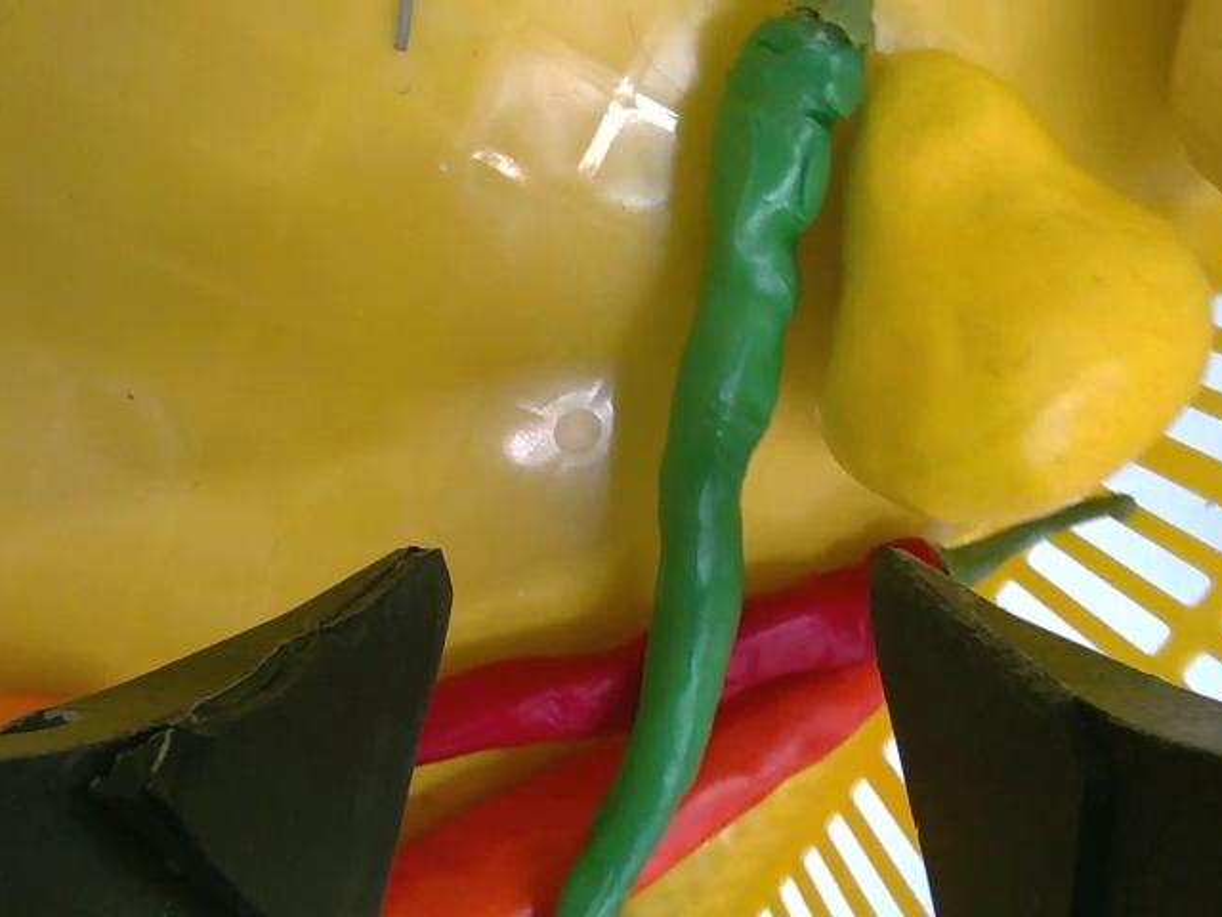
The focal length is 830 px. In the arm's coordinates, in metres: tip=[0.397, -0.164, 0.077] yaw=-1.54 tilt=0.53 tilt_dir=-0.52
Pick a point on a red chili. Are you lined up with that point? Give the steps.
Red chili: pixel (487, 864)
Where the gripper would land: (588, 465)
Gap right in the image: about -0.034 m
Gap up in the image: about -0.094 m
Image right, in the arm's axes = (cos(yaw), sin(yaw)) = (cos(-1.54), sin(-1.54)) = (0.031, -1.000)
Image up, in the arm's axes = (-sin(yaw), cos(yaw)) = (1.000, 0.031)
Move = gap right * image right + gap up * image up = -0.034 * (0.031, -1.000) + (-0.094) * (1.000, 0.031) = (-0.095, 0.031) m
Target = tip + move = (0.397, -0.164) + (-0.095, 0.031) = (0.302, -0.133) m
Distance to move = sqrt((-0.095)^2 + 0.031^2) = 0.100 m
Lined up (within 0.02 m)? 0.100 >= 0.02, so no
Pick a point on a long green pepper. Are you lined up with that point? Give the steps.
Long green pepper: pixel (797, 81)
Where the gripper would land: (588, 465)
Gap right in the image: about 0.037 m
Gap up in the image: about 0.082 m
Image right, in the arm's axes = (cos(yaw), sin(yaw)) = (cos(-1.54), sin(-1.54)) = (0.031, -1.000)
Image up, in the arm's axes = (-sin(yaw), cos(yaw)) = (1.000, 0.031)
Move = gap right * image right + gap up * image up = 0.037 * (0.031, -1.000) + 0.082 * (1.000, 0.031) = (0.083, -0.034) m
Target = tip + move = (0.397, -0.164) + (0.083, -0.034) = (0.480, -0.198) m
Distance to move = sqrt(0.083^2 + (-0.034)^2) = 0.090 m
Lined up (within 0.02 m)? 0.090 >= 0.02, so no
